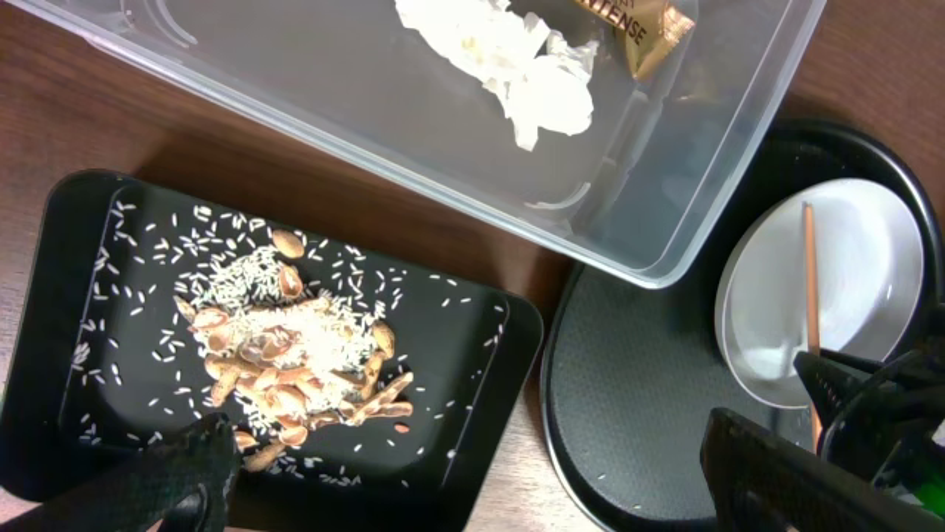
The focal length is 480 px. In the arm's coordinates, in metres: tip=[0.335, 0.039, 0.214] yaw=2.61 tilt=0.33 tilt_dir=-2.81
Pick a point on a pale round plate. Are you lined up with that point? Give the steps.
Pale round plate: pixel (867, 237)
Spot straight below the gripper: (396, 246)
Error right in the picture ≈ 0.377 m
Error up in the picture ≈ 0.000 m
Picture right, in the arm's axes = (cos(yaw), sin(yaw)) = (cos(2.61), sin(2.61)) = (-0.862, 0.507)
Picture up, in the arm's axes = (-sin(yaw), cos(yaw)) = (-0.507, -0.862)
Move = error right × picture right + error up × picture up = 0.377 × (-0.862, 0.507) + 0.000 × (-0.507, -0.862) = (-0.325, 0.191) m
Target = tip + move = (0.335, 0.039) + (-0.325, 0.191) = (0.010, 0.230) m
Length of the move = √((-0.325)² + 0.191²) = 0.377 m
Lined up (within 0.02 m)? 0.377 ≥ 0.02, so no
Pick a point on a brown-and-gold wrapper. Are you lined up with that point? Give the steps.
Brown-and-gold wrapper: pixel (651, 22)
Spot straight below the gripper: (396, 246)
Error right in the picture ≈ 0.149 m
Error up in the picture ≈ 0.136 m
Picture right, in the arm's axes = (cos(yaw), sin(yaw)) = (cos(2.61), sin(2.61)) = (-0.862, 0.507)
Picture up, in the arm's axes = (-sin(yaw), cos(yaw)) = (-0.507, -0.862)
Move = error right × picture right + error up × picture up = 0.149 × (-0.862, 0.507) + 0.136 × (-0.507, -0.862) = (-0.197, -0.042) m
Target = tip + move = (0.335, 0.039) + (-0.197, -0.042) = (0.138, -0.003) m
Length of the move = √((-0.197)² + (-0.042)²) = 0.201 m
Lined up (within 0.02 m)? 0.201 ≥ 0.02, so no
